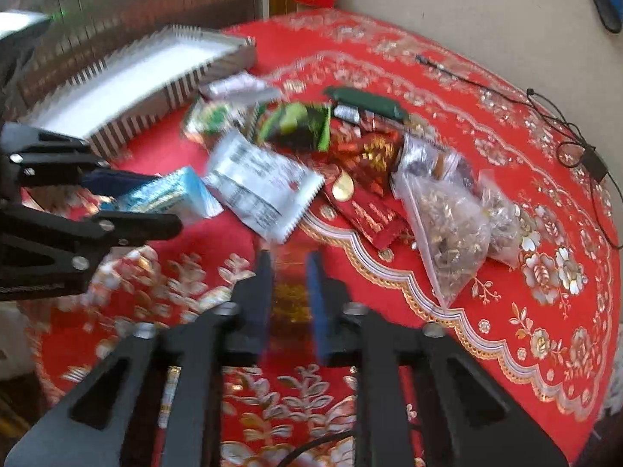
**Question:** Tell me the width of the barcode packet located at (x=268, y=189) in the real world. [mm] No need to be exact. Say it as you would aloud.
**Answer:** Fifty-two millimetres

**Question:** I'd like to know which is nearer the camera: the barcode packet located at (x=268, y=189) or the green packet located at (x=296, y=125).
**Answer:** The barcode packet

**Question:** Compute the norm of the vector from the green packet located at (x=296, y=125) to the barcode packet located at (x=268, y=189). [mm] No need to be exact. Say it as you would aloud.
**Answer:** Sixty-two millimetres

